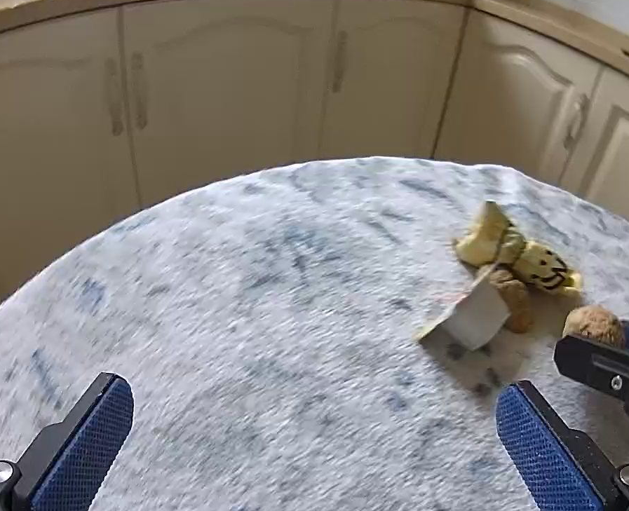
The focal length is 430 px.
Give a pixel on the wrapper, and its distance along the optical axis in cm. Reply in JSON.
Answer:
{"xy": [521, 254], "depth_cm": 23.1}

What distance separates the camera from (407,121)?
113.5 cm

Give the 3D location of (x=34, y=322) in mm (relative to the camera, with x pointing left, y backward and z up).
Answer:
(140, -194, -33)

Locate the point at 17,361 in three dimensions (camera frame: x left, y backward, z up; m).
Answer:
(0.138, -0.175, -0.049)

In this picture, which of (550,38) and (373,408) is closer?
(373,408)

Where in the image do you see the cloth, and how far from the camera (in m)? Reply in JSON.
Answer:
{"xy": [240, 327], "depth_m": 0.209}

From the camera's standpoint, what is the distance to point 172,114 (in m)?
0.773

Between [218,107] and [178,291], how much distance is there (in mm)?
675

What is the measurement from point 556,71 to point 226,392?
3.410ft

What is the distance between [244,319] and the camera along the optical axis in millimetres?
213

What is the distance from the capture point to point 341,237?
269mm

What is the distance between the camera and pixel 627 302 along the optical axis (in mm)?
247

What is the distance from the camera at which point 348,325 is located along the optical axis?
21.7 cm

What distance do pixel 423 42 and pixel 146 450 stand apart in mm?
1078

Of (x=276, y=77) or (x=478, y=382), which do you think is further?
(x=276, y=77)

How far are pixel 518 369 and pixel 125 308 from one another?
196mm

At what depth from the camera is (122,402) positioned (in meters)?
0.106

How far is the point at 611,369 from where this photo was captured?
13.2 centimetres
